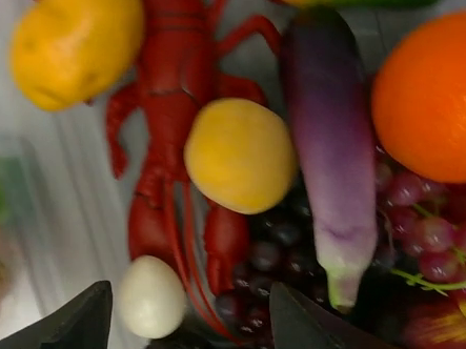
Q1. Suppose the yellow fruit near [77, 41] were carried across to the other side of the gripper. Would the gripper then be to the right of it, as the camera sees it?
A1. No

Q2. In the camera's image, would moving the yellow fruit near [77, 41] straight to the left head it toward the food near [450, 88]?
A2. No

